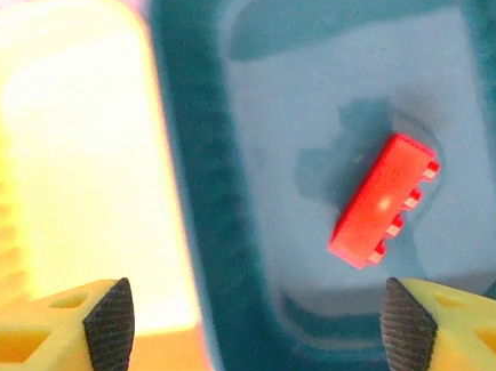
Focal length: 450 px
In which direction and by how much should the end effector translate sideways to align with the red brick? I need it in cm.
right 6.1 centimeters
if the hand moves 24 centimeters straight ahead, does it still fall short of the red brick
no
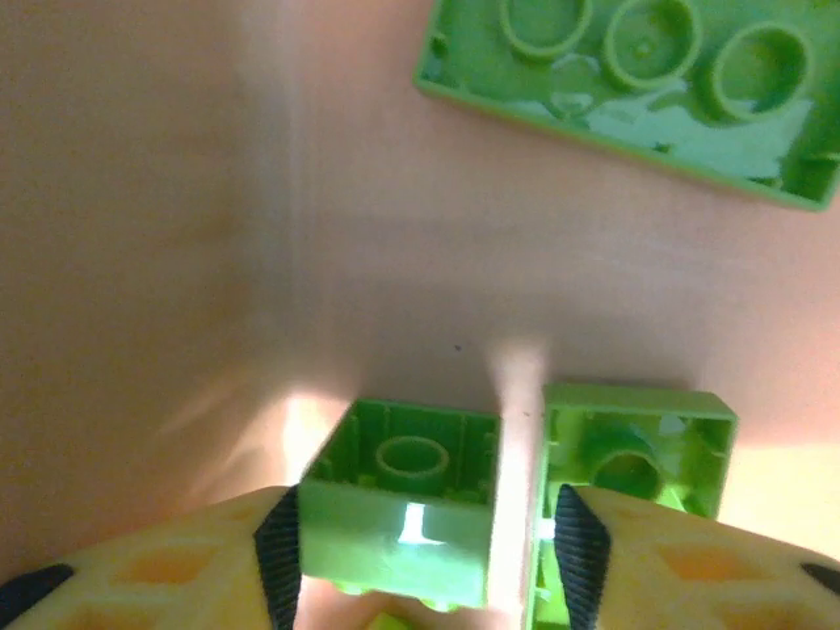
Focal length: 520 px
In which direction and by how much should the end effector translate sideways to align with the small green brick at (400, 481)? I need it in cm.
left 0.5 centimeters
if the hand moves 4.5 centimeters straight ahead, does it still fall short of the long green brick at (630, 78)
no
